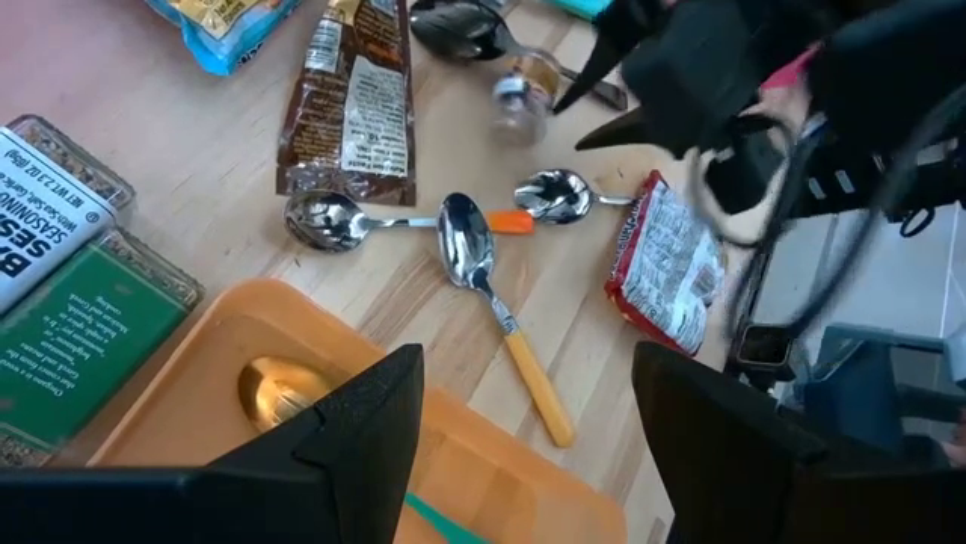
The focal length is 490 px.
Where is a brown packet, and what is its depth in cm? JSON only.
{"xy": [347, 142], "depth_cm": 27.2}
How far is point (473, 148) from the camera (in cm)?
32.7
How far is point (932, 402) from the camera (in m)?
1.479
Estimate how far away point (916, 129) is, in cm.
18.4
